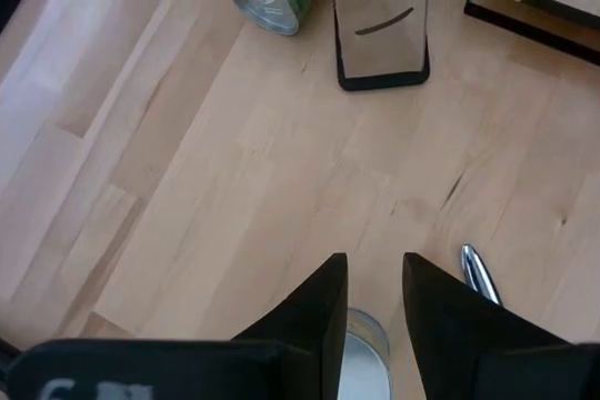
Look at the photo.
If grasping right here misses the can at pixel (276, 22), was the gripper too far to the left or right in the camera view? -> Right
Measuring distance in pixels from the image's bottom edge, which of the short metal cylinder at pixel (360, 371) or the can at pixel (276, 22) is farther? -> The can
Is the can at pixel (276, 22) in the direction the gripper goes when it moves right in the camera image? -> No
